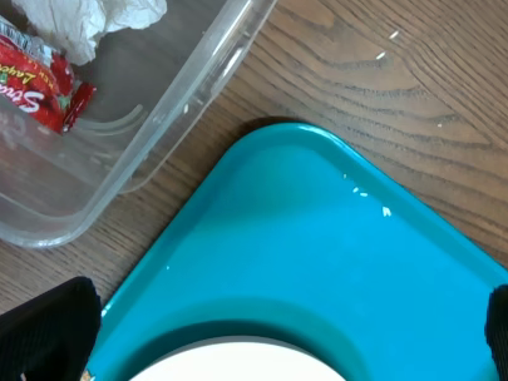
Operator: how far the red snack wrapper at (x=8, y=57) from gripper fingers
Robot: Close to 0.184 m.
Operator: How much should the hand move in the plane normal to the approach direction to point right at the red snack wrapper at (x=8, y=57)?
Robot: Shift 0.135 m left and 0.031 m up.
